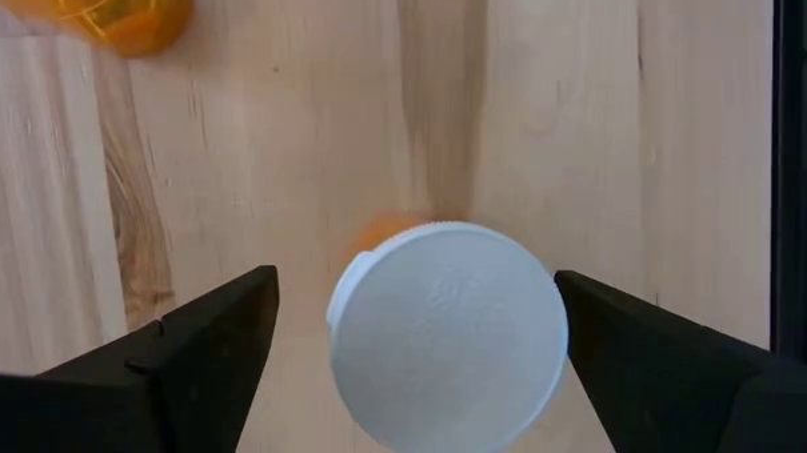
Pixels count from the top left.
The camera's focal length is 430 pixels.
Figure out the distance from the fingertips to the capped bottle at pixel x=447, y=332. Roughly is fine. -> roughly 31 mm
